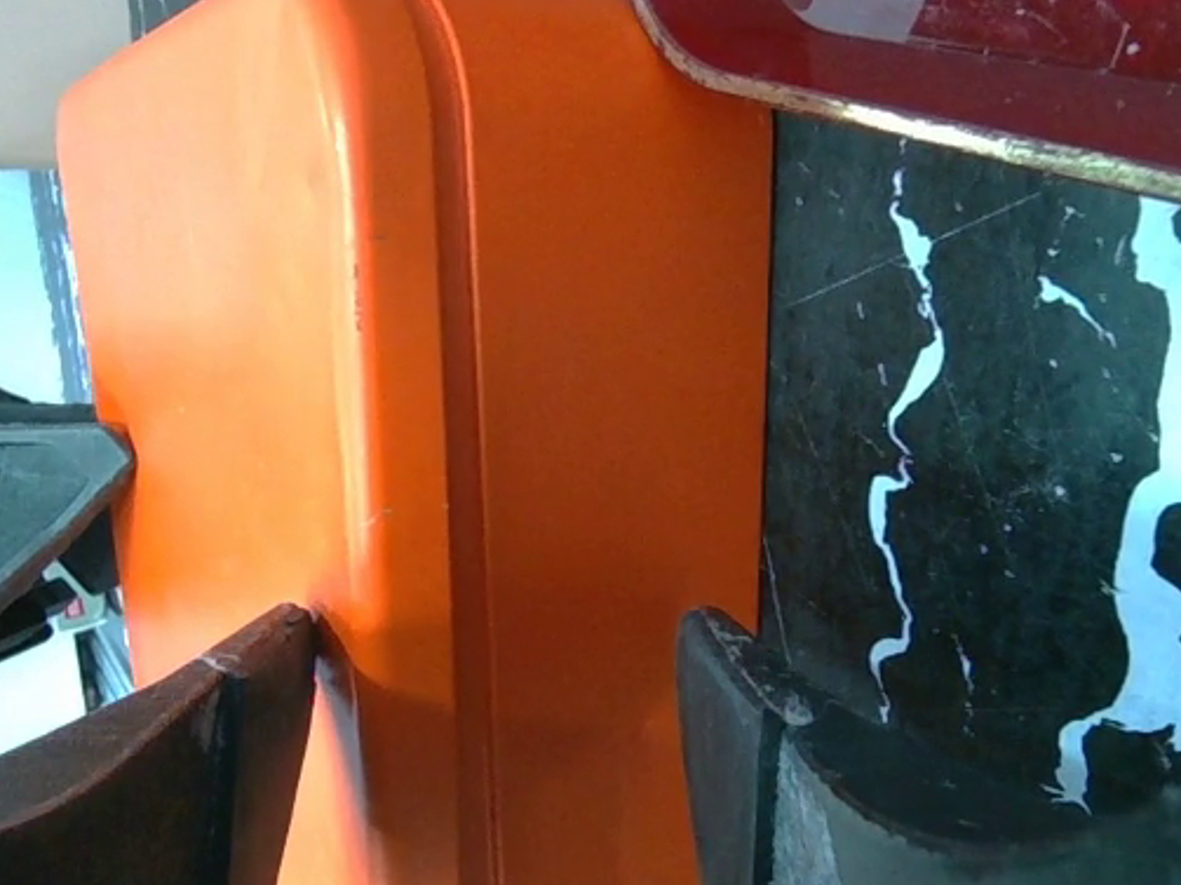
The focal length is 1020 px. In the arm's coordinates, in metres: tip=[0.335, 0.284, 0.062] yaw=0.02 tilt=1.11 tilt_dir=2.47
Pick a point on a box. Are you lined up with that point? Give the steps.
Box: at (416, 287)
Where the gripper would land if lowered vertically: (490, 628)
Gap right in the image ≈ 0.009 m (as if seen from straight overhead; perspective puts the point's pixel left of the landing spot)
Gap up in the image ≈ 0.049 m
Image right, in the arm's axes = (cos(yaw), sin(yaw)) = (cos(0.02), sin(0.02)) = (1.000, 0.020)
Image up, in the arm's axes = (-sin(yaw), cos(yaw)) = (-0.020, 1.000)
Move = gap right · image right + gap up · image up = 0.009 · (1.000, 0.020) + 0.049 · (-0.020, 1.000) = (0.008, 0.049) m
Target = tip + move = (0.335, 0.284) + (0.008, 0.049) = (0.343, 0.333) m
Distance to move = √(0.008² + 0.049²) = 0.050 m
Lined up (within 0.02 m)? 0.050 ≥ 0.02, so no
